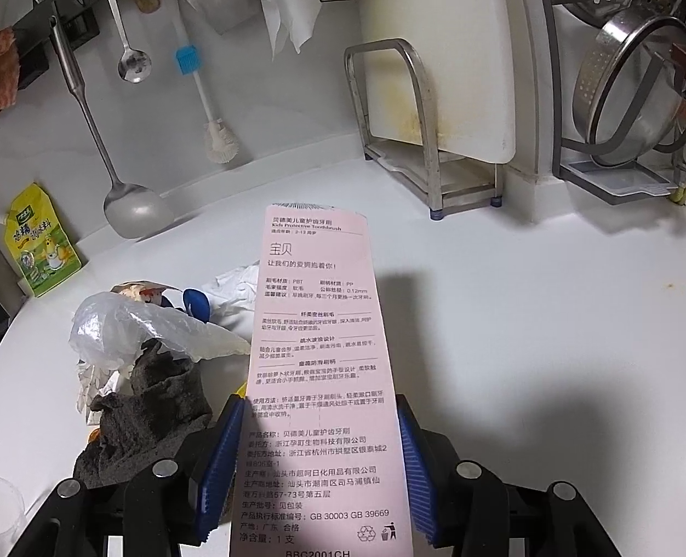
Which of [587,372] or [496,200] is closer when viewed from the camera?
[587,372]

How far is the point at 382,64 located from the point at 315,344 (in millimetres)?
322

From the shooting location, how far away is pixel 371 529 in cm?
7.7

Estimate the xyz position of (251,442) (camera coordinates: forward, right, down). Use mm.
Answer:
(98, -30, 53)

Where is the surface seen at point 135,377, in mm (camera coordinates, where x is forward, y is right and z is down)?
(151, -112, 50)

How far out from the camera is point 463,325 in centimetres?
20.4

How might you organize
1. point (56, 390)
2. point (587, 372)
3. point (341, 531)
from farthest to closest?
point (56, 390) > point (587, 372) > point (341, 531)

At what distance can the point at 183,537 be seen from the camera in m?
0.052

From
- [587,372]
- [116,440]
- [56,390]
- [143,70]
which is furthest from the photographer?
[143,70]

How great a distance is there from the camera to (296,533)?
75 mm

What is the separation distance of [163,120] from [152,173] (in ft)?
0.270

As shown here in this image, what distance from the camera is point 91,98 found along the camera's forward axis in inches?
12.74

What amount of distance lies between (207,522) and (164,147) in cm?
48.0

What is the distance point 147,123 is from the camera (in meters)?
0.377

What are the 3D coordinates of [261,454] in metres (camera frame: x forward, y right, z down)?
(0.095, -0.026, 0.056)

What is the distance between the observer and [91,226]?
43.0 cm

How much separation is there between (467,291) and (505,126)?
11.8 centimetres

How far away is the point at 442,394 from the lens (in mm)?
169

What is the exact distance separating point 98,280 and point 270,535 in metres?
0.446

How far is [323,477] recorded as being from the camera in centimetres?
9.0

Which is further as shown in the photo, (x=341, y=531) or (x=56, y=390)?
(x=56, y=390)

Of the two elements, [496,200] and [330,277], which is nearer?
[330,277]

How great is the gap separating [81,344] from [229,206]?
33.1 centimetres
